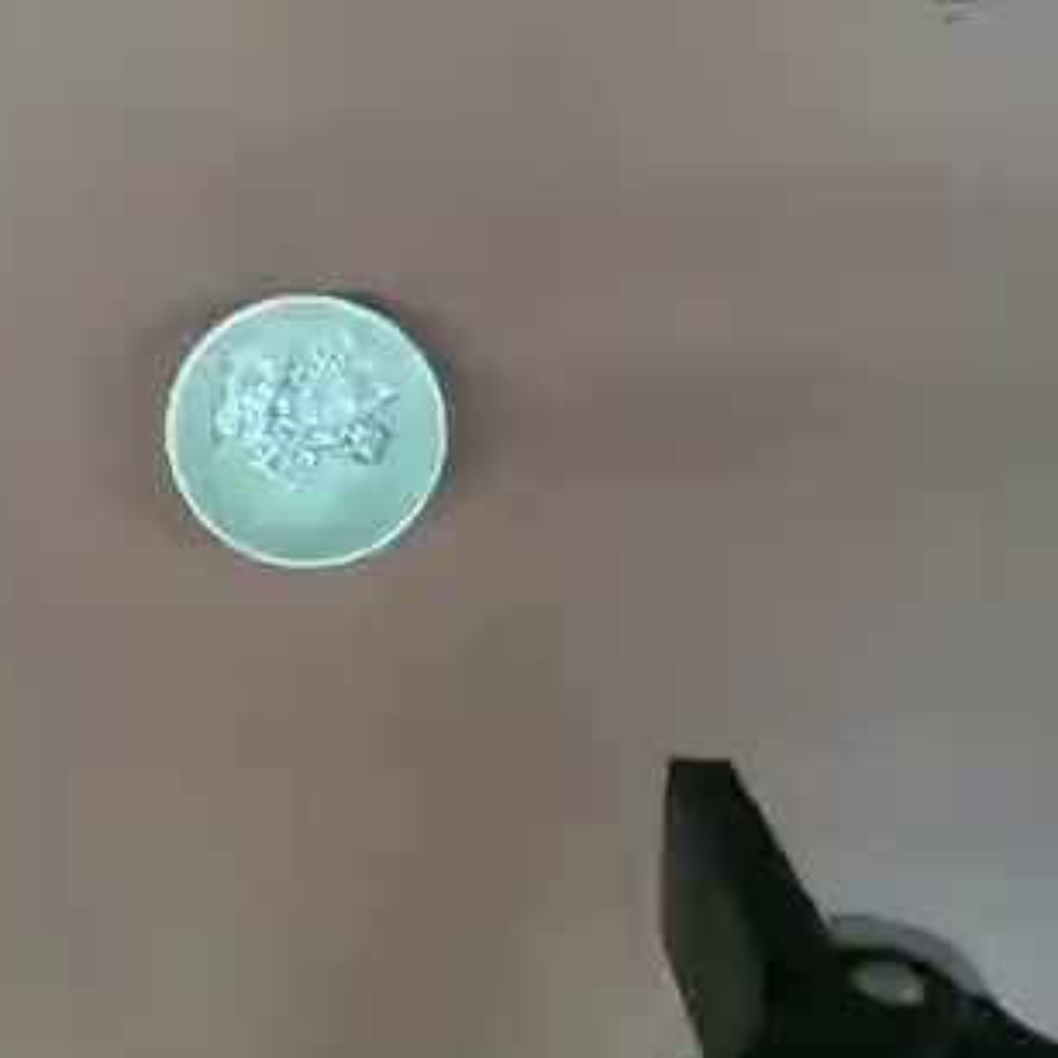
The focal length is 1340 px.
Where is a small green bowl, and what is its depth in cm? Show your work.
Pixel: (287, 515)
Edges: (167, 430), (446, 430)
Apparent size = 446 - 167 = 279 px
Actual size ≈ 12.3 cm
Distance from the camera = focal length * actual size / apparent size = 1340 * 12.3 / 279 = 59.1 cm
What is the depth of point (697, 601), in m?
0.646
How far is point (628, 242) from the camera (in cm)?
61.5
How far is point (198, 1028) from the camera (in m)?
0.684
